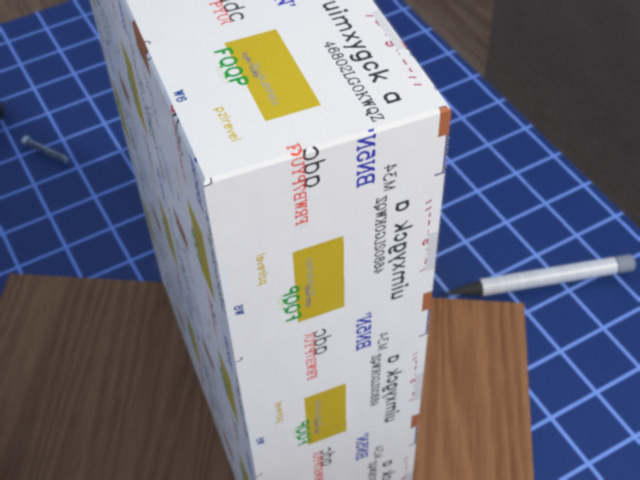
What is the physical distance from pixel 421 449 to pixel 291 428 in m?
0.145

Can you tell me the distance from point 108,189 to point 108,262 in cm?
5.2

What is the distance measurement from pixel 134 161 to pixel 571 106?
1.746 feet

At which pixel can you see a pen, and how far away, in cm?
(548, 276), 46.4 cm

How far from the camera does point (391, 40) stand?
0.727 feet

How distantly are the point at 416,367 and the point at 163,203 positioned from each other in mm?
99

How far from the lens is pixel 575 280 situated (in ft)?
1.538

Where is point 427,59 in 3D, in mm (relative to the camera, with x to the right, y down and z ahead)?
(66, -111, 584)

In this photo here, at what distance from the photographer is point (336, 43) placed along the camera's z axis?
222mm

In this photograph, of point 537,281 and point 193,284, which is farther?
point 537,281

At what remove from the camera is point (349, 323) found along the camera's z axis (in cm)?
25.5

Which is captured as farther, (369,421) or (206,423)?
(206,423)

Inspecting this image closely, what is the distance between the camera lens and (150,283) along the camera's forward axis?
1.568 ft

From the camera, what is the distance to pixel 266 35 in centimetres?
22.4

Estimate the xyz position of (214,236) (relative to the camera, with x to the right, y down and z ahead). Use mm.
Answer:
(-23, -1, 208)

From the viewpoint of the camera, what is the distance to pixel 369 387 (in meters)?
0.285

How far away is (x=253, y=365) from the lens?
0.252 metres

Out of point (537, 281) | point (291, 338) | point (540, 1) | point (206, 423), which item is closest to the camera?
point (291, 338)
